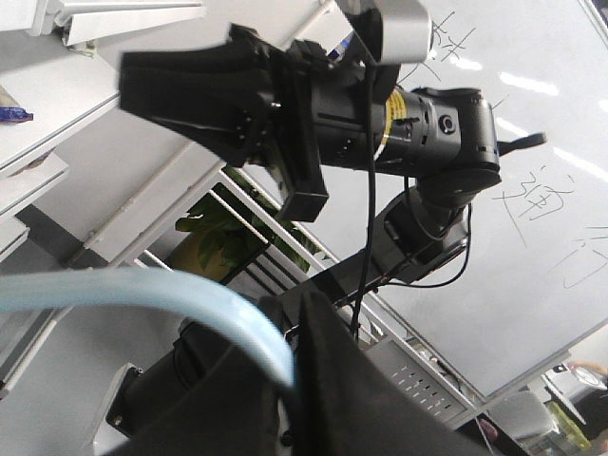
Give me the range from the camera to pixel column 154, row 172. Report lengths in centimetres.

154.3 centimetres

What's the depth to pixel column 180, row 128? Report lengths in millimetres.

277 millimetres

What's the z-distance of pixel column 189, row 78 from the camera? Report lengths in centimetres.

26.1 centimetres

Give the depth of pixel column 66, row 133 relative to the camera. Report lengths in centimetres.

89.6 centimetres

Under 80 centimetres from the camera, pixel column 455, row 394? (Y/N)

N

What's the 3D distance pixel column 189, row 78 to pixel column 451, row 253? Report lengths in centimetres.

38.0 centimetres

